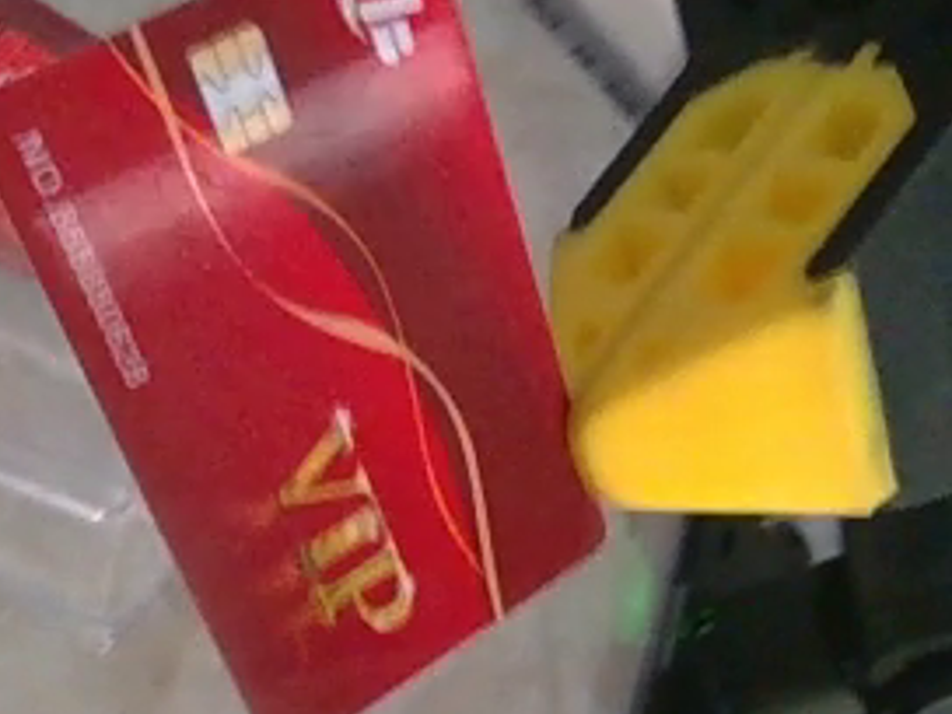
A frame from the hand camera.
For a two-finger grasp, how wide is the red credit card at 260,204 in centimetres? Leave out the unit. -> 5.3
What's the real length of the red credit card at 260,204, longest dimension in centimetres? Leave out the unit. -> 8.3
